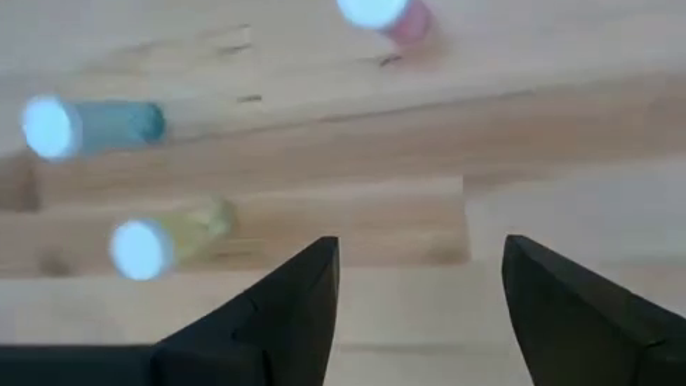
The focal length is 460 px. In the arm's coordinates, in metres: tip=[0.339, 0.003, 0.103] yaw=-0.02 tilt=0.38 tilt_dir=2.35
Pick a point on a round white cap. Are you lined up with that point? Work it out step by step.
Round white cap: pixel (52, 124)
Spot straight below the gripper: (469, 195)
Gap right in the picture ~ -0.170 m
Gap up in the picture ~ 0.034 m
Picture right, in the arm's axes = (cos(yaw), sin(yaw)) = (cos(-0.02), sin(-0.02)) = (1.000, -0.020)
Picture up, in the arm's axes = (-sin(yaw), cos(yaw)) = (0.020, 1.000)
Move = gap right * picture right + gap up * picture up = -0.170 * (1.000, -0.020) + 0.034 * (0.020, 1.000) = (-0.169, 0.037) m
Goal = tip + move = (0.339, 0.003) + (-0.169, 0.037) = (0.170, 0.040) m
Distance to move = sqrt((-0.169)**2 + 0.037**2) = 0.173 m
Lined up (within 0.02 m)? 0.173 >= 0.02, so no
